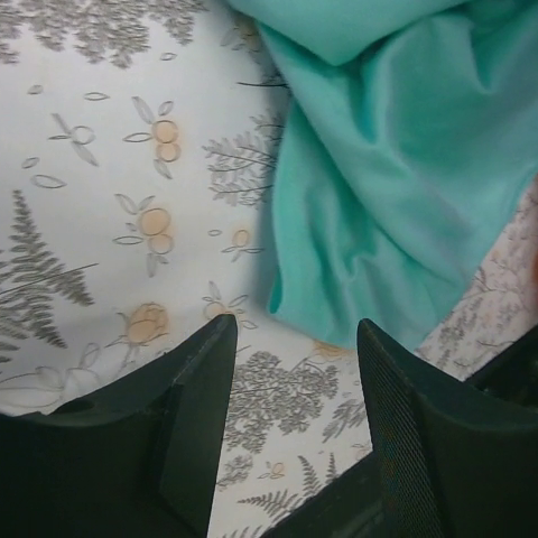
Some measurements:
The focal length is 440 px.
the teal cloth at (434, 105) less than 20 cm from the end effector fingertips
Yes or no?
Answer: Yes.
